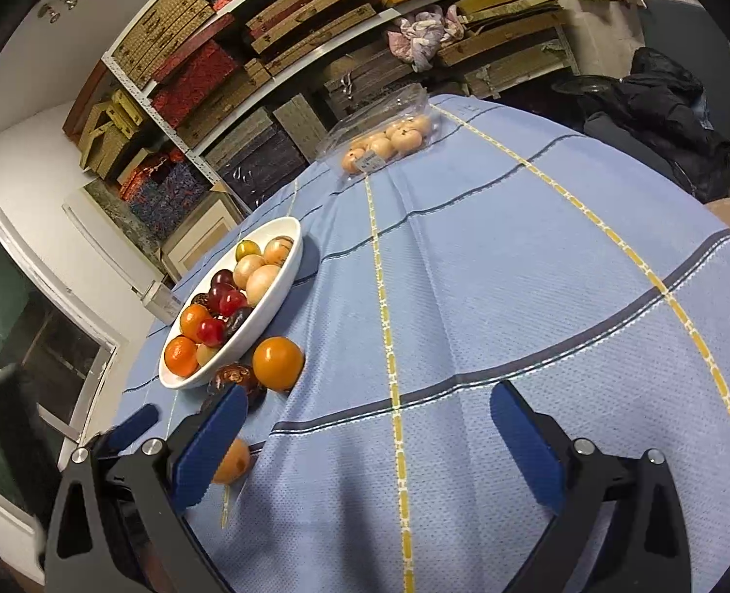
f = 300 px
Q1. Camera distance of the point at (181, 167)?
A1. ~1259 mm

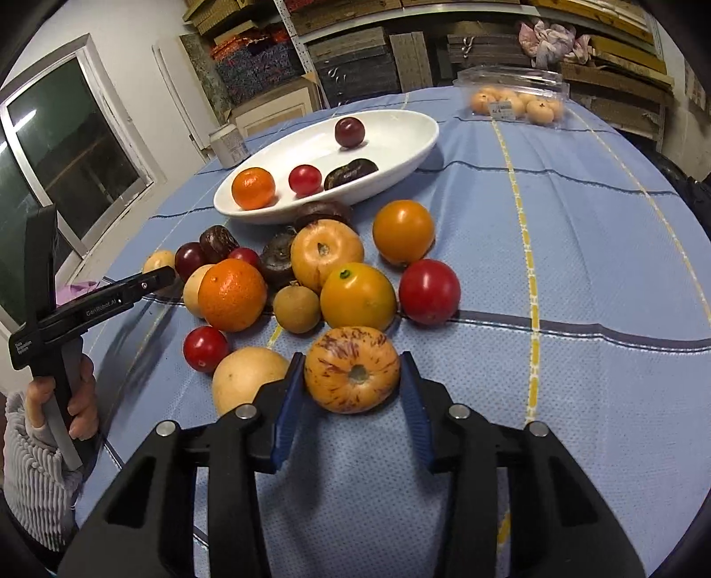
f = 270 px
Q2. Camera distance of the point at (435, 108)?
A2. ~373 mm

